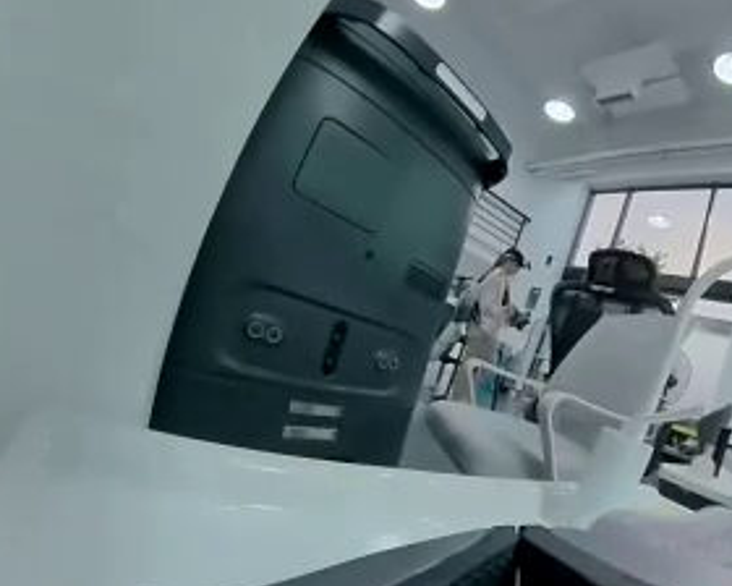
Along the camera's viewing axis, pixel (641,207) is 5533mm out.
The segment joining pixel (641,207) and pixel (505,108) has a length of 2900mm.
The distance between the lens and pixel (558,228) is 6489mm.
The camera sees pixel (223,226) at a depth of 532mm.
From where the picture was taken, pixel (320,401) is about 633mm away.
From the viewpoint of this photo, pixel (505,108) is 6032mm away.
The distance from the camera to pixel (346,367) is 654mm.
